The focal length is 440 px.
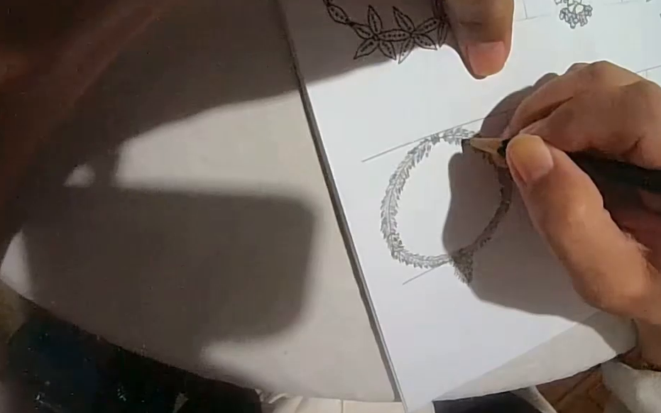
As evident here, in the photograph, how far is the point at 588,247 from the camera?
0.118 meters

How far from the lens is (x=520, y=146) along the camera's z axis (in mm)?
128

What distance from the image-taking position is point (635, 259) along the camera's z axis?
0.118 meters

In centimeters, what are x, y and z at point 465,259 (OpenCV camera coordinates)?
(5.7, 2.3, 17.9)

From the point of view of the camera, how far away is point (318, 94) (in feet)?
0.445

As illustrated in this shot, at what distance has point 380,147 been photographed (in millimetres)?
149

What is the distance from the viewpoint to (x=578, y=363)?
23.6cm

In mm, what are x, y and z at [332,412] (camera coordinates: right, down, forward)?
(-2, 134, 263)

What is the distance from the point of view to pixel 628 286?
0.394 ft

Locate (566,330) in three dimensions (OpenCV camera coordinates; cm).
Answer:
(13.2, 7.2, 21.5)

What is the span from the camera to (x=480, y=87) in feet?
0.494

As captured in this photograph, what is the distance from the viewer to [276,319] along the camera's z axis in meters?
0.170
